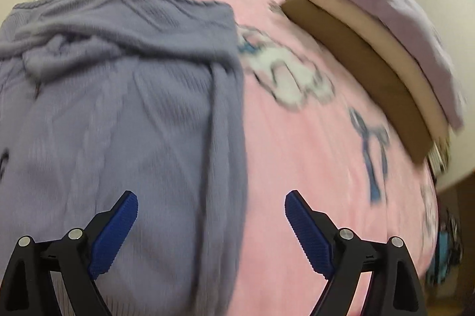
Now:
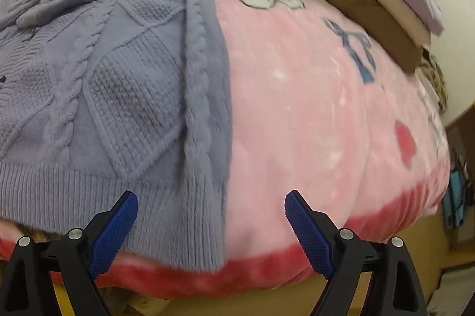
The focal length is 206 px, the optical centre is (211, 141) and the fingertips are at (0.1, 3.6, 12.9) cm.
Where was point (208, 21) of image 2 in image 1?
[234, 134]
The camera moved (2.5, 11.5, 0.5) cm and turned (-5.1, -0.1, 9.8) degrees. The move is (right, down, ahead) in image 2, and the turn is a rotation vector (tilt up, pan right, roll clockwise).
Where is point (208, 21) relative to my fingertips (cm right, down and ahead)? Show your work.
Match in image 1: (234, 134)
Lens distortion: too large to triangulate
Depth ≈ 20.9 cm
Right of the camera ≈ -0.3 cm
Down from the camera ≈ -14.0 cm
Offset = (right, down, depth) − fingertips = (-0.3, -14.0, 20.9) − (0.1, 3.6, 12.9) = (-0.4, -17.6, 8.0) cm
Between the fingers? no
